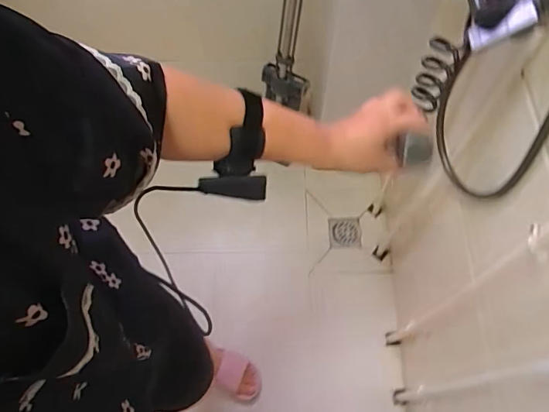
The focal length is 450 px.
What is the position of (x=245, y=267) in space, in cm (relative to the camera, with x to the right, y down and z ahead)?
(-9.4, 19.9, 146.7)

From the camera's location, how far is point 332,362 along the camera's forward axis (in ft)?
4.437

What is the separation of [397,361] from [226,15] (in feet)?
3.673

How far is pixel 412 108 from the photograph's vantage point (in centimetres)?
50.1

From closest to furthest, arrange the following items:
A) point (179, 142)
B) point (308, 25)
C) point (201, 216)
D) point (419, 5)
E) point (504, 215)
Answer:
1. point (179, 142)
2. point (504, 215)
3. point (419, 5)
4. point (308, 25)
5. point (201, 216)

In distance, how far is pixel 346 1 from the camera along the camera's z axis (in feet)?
3.560

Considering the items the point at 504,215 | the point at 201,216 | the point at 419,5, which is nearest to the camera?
the point at 504,215

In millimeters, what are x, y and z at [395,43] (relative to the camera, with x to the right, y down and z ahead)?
(291, -389, 1090)

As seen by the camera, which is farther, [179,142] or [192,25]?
[192,25]

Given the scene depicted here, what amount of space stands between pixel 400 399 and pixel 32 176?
48.78 inches

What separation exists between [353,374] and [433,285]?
13.82 inches

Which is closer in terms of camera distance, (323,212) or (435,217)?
(435,217)

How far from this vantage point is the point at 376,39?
111.2cm

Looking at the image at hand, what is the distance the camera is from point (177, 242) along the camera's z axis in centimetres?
146.6

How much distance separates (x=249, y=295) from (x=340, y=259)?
316 mm

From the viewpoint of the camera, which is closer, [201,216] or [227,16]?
[227,16]

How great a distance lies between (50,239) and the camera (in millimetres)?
281

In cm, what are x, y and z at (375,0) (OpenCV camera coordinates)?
(23.3, -47.4, 104.9)

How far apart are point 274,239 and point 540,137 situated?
0.936 meters

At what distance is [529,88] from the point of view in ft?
2.247

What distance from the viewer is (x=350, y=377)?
4.346 ft

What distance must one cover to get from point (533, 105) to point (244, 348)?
1.051 metres

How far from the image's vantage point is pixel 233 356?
1296 mm
